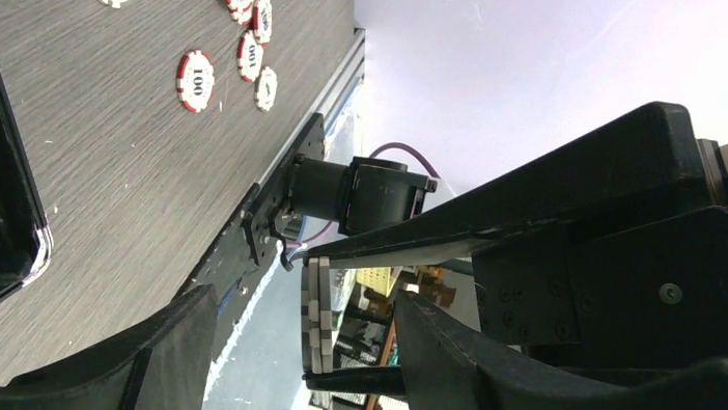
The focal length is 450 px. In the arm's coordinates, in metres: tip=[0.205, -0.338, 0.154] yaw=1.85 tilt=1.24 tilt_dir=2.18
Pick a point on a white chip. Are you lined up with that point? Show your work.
White chip: pixel (267, 84)
Spot straight below the gripper: (301, 288)
Offset right in the picture ≈ 0.264 m (measured in the arm's xy plane; from this camera angle, the point appears left of the landing spot)
Offset up in the picture ≈ -0.004 m
Picture right, in the arm's axes = (cos(yaw), sin(yaw)) = (cos(1.85), sin(1.85)) = (-0.276, 0.961)
Picture up, in the arm's axes = (-sin(yaw), cos(yaw)) = (-0.961, -0.276)
Move = offset right × picture right + offset up × picture up = 0.264 × (-0.276, 0.961) + (-0.004) × (-0.961, -0.276) = (-0.069, 0.255) m
New position = tip + move = (0.205, -0.338) + (-0.069, 0.255) = (0.136, -0.083) m
Distance to move = √((-0.069)² + 0.255²) = 0.264 m
Lined up (within 0.02 m)? 0.264 ≥ 0.02, so no
